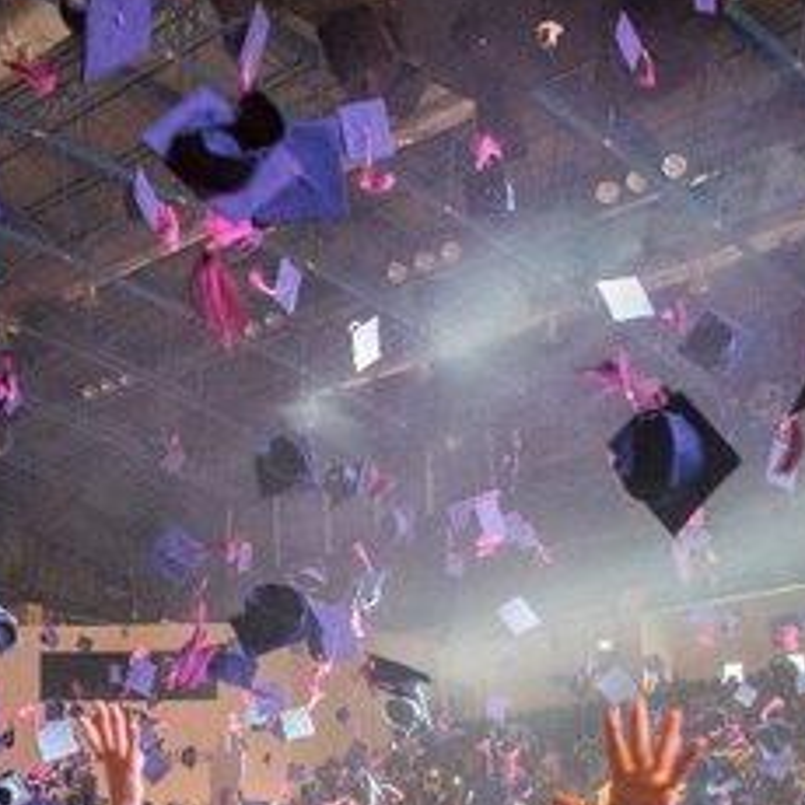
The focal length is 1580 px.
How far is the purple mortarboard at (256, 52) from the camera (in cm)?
608.6
